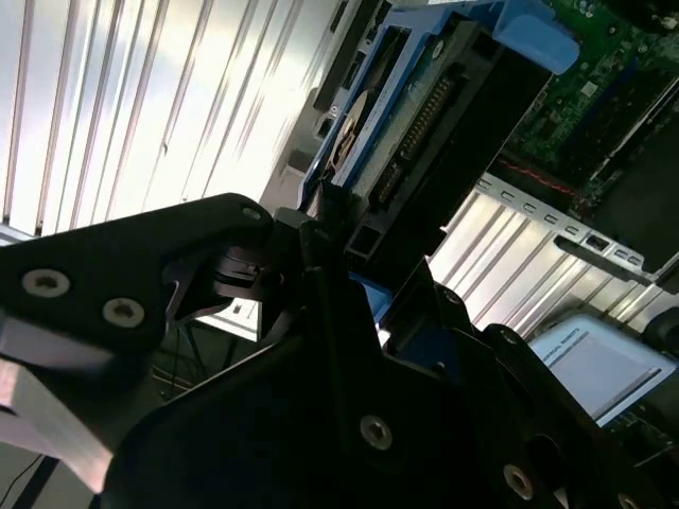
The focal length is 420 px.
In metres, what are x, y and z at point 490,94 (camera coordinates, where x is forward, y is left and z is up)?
(0.102, -0.037, 0.038)

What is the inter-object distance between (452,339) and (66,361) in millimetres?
78

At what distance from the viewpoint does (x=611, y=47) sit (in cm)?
41.4

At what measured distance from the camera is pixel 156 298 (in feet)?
0.238

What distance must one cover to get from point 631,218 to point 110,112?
1.897 ft

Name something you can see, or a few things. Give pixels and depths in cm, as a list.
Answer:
- disk (435, 118): 10.9 cm

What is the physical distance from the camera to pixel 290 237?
11.7 cm

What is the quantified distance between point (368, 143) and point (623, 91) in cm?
39.9

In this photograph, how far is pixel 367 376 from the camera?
7.5cm

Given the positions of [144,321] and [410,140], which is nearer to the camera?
[144,321]

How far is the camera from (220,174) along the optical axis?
50.9 centimetres

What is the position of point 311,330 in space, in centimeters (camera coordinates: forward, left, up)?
(8.6, 0.5, -1.6)

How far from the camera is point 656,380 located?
638 mm

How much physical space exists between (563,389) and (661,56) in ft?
1.545

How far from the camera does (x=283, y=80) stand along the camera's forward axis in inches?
17.85

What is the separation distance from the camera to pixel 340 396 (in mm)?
69

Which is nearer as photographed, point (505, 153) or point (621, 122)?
point (505, 153)

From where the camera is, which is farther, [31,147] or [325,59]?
[31,147]
